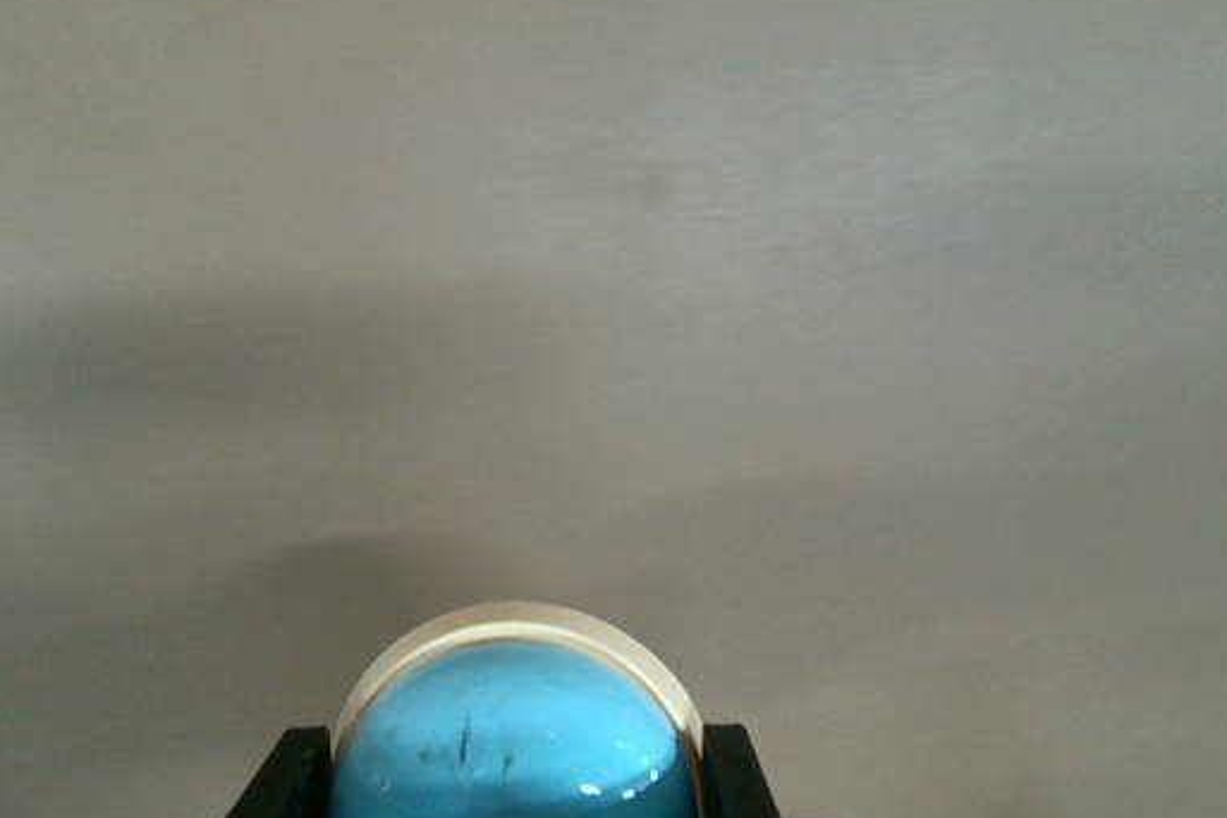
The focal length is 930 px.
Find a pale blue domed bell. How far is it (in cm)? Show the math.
Position in the image: (513, 795)
Endpoints: (332, 796), (695, 804)
Size in pixels = sqrt((695 - 332)^2 + (804 - 796)^2) = 363 px
Real size ≈ 5.4 cm
Depth = focal length * real size / size in pixels = 930 * 5.4 / 363 = 13.8 cm
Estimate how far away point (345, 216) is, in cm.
23.2
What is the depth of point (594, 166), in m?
0.236
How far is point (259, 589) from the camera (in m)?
0.245
